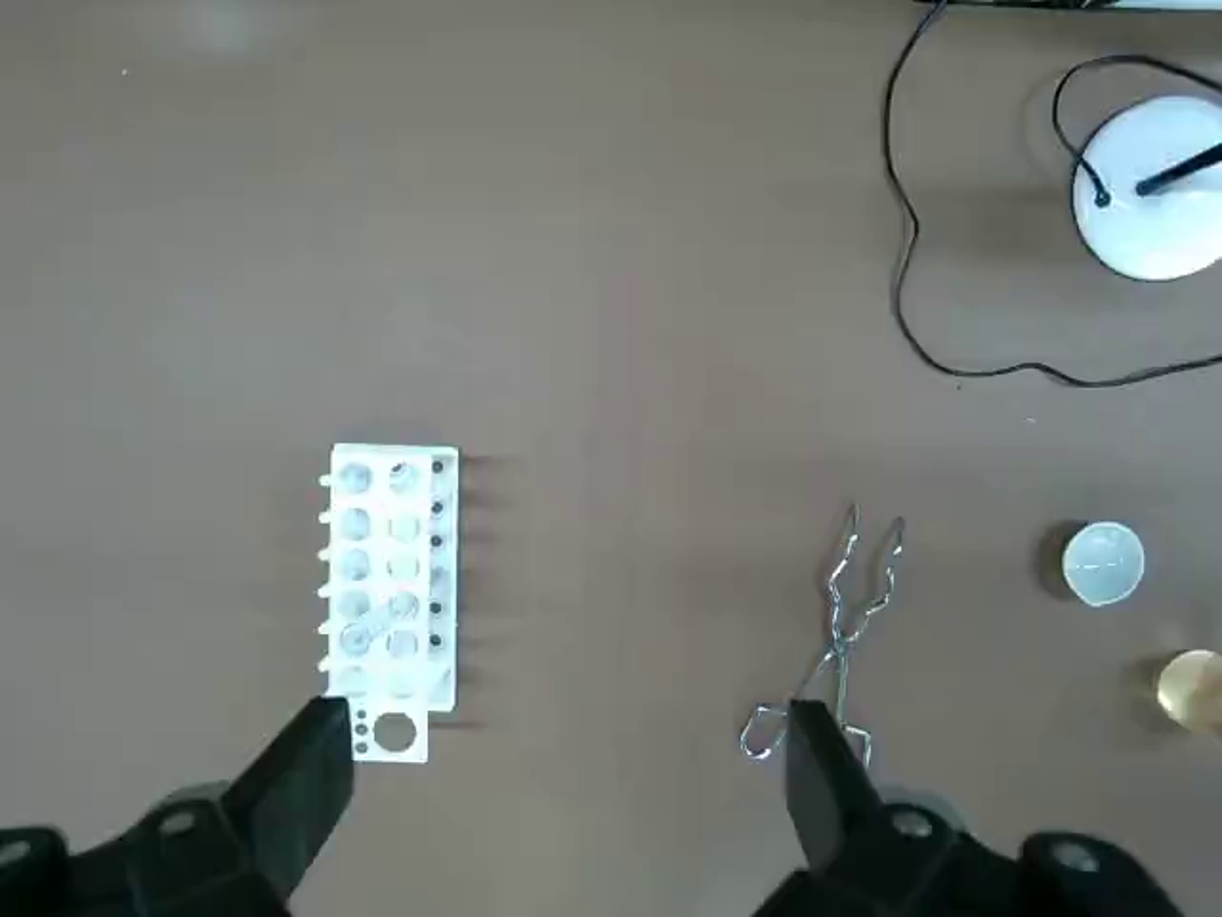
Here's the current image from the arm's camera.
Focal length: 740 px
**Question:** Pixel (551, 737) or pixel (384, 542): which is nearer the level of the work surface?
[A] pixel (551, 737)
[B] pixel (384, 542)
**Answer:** A

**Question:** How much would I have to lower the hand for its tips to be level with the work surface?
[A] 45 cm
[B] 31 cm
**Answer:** A

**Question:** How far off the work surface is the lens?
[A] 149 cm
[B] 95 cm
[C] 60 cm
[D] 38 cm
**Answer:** C

